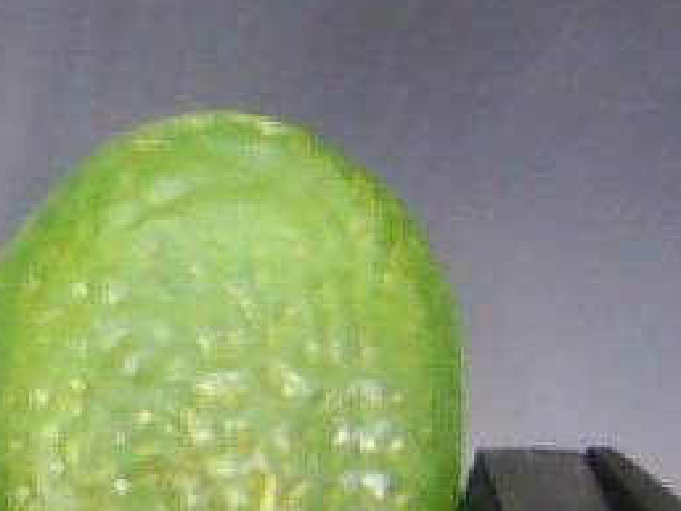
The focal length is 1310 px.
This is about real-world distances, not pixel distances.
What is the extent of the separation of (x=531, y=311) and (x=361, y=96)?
0.053 metres

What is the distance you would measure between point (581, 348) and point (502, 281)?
16mm

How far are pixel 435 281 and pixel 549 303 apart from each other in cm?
8.7

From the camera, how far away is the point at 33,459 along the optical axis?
108 mm

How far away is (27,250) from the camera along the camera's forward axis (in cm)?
12.4

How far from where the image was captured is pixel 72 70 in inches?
9.07

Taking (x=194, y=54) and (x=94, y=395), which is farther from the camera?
(x=194, y=54)

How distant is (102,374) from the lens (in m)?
0.111

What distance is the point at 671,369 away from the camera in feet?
0.709

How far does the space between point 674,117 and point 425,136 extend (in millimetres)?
46

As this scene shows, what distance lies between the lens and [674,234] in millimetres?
226

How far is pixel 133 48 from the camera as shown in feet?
0.772

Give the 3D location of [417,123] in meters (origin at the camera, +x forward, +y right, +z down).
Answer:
(0.236, 0.014, -0.024)

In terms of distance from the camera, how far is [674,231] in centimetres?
22.7

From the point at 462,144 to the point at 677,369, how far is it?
51 millimetres

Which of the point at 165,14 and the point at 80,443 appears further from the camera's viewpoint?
the point at 165,14

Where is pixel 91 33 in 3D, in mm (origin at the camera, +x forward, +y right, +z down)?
(234, -45, -41)

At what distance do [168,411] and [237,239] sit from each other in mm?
18

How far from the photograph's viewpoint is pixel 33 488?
0.107 metres

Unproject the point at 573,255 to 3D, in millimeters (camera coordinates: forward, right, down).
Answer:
(218, 37, 0)
